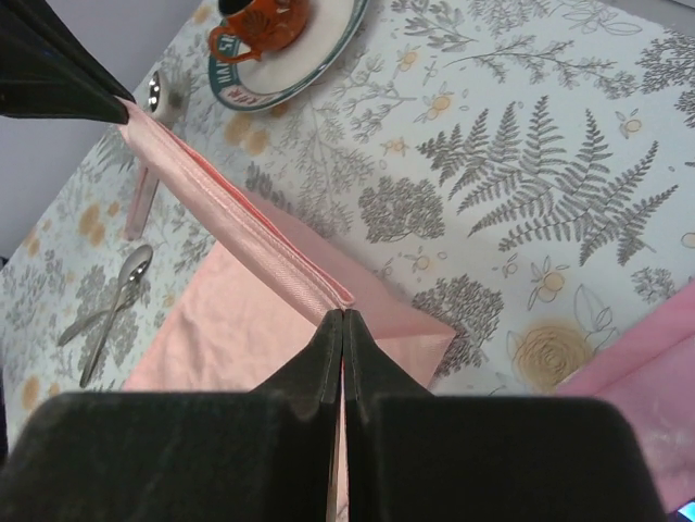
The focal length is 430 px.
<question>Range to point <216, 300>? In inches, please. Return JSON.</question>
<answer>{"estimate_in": 15}</answer>
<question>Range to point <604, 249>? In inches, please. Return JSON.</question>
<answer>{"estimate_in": 9}</answer>
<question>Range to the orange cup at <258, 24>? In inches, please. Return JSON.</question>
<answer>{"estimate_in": 15}</answer>
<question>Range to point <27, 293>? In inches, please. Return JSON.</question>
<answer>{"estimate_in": 23}</answer>
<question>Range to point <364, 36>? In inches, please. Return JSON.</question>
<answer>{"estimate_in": 15}</answer>
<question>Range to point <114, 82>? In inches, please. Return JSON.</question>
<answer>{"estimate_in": 11}</answer>
